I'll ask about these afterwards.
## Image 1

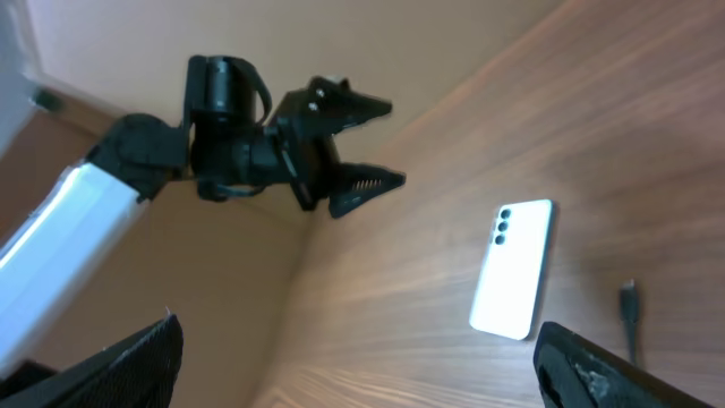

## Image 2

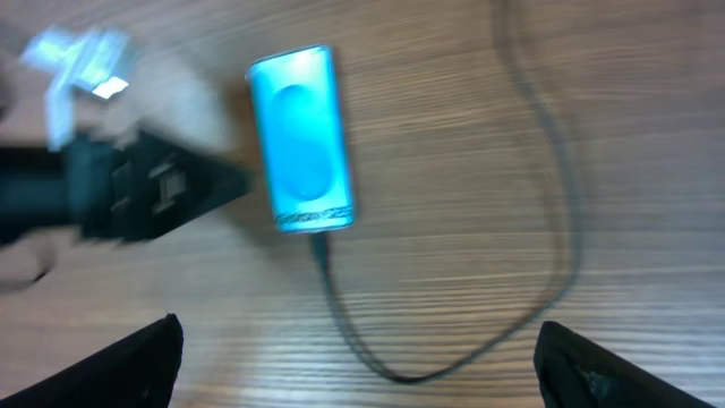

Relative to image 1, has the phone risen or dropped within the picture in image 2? Risen
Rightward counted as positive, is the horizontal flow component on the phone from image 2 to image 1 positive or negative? Positive
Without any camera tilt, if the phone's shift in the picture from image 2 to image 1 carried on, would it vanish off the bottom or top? Bottom
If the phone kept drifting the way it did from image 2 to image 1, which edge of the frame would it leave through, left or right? Right
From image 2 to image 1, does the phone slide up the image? No
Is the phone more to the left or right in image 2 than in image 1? Left
